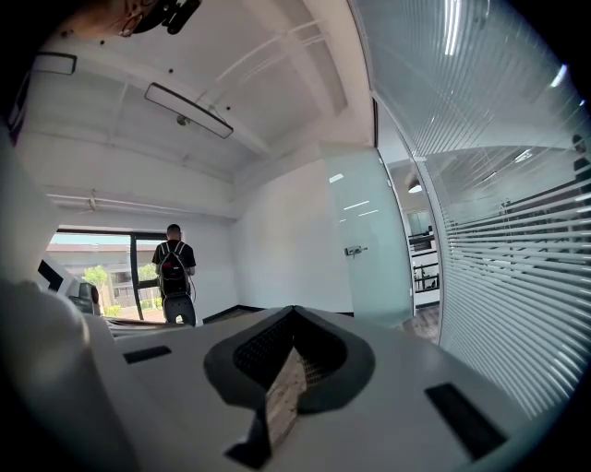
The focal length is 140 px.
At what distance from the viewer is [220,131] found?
56.76 inches

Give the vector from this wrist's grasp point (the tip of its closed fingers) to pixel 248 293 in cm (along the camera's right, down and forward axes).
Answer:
(-98.6, 115.0, 264.3)

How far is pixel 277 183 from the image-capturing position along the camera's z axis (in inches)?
95.91

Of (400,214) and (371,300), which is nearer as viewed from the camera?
(371,300)

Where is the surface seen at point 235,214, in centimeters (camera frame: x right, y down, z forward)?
(-130.6, -49.4, 288.3)

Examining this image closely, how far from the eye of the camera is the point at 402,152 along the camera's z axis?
5.135 ft

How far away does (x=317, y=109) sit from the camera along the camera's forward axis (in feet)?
6.453

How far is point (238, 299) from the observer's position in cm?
291.1

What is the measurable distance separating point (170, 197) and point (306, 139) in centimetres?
267.7

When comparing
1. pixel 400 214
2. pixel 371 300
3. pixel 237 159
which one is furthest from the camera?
pixel 237 159

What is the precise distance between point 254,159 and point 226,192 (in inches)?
39.87

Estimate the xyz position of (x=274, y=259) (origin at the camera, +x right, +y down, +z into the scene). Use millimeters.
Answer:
(-376, 404, 2443)

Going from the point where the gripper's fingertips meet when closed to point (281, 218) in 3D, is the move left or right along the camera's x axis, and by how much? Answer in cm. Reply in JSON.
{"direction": "left", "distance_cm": 24.7}

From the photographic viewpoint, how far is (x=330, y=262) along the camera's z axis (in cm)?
198.7

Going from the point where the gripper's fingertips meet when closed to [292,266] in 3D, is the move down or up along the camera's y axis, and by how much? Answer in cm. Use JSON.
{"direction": "down", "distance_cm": 44.6}

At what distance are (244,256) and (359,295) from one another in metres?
2.319

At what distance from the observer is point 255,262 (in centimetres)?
265.8

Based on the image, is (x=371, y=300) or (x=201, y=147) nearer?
(x=371, y=300)

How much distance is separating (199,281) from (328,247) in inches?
95.24

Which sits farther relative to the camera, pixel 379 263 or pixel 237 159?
pixel 237 159

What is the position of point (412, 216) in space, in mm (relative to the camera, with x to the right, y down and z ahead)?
(2325, -415, 2298)

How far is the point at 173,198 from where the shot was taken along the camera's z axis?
196.0cm

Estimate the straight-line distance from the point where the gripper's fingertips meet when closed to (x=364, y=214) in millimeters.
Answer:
1504

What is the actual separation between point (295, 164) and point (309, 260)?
1657 mm

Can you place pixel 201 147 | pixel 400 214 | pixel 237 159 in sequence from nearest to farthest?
pixel 400 214 → pixel 201 147 → pixel 237 159

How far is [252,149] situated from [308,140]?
107.9 cm

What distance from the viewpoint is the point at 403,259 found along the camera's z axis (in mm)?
1403
